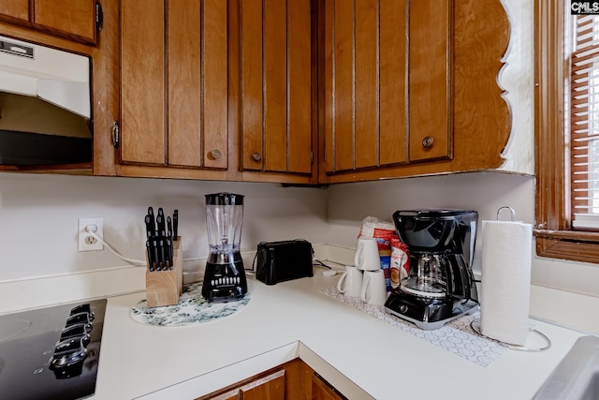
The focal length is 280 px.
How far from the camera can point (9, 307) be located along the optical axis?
0.92 metres

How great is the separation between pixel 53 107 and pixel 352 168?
3.32 ft

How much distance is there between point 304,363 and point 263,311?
245mm

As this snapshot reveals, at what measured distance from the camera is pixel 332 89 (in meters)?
1.15

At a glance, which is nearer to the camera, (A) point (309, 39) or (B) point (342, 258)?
(A) point (309, 39)

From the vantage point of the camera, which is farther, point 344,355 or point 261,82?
point 261,82

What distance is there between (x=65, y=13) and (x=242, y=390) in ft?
3.56

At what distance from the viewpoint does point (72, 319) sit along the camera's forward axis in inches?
33.4

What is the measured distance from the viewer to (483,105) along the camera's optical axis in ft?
2.33

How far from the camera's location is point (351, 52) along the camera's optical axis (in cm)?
106

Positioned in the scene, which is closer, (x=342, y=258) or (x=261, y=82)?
(x=261, y=82)

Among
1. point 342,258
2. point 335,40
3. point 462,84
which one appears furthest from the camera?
point 342,258

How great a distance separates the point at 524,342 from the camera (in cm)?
69

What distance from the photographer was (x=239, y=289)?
1031 mm

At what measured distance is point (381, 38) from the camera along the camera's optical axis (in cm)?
95

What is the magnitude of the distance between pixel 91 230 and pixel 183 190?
1.20ft

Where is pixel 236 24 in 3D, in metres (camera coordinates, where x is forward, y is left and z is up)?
(1.04, 0.24, 0.65)

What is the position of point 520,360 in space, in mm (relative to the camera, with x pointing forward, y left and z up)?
(637, -509, -368)

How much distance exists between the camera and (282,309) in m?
0.94

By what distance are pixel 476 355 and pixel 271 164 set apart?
2.86 ft

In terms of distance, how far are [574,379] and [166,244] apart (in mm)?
1114

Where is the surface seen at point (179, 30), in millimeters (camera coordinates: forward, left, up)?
(927, 402, 567)

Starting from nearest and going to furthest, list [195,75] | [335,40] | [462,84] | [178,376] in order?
[178,376]
[462,84]
[195,75]
[335,40]
